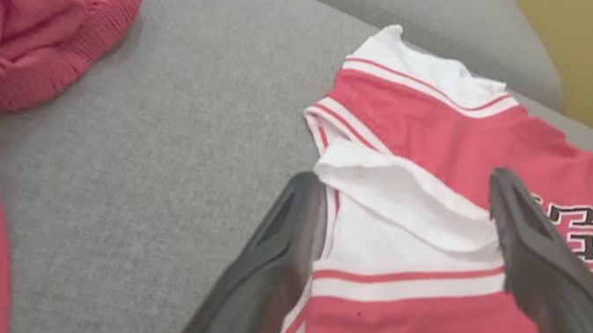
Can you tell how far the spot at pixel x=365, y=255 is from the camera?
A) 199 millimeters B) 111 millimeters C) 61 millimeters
A
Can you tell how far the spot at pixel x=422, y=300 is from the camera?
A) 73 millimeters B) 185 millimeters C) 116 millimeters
B
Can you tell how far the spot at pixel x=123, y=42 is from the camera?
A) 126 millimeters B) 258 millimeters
B
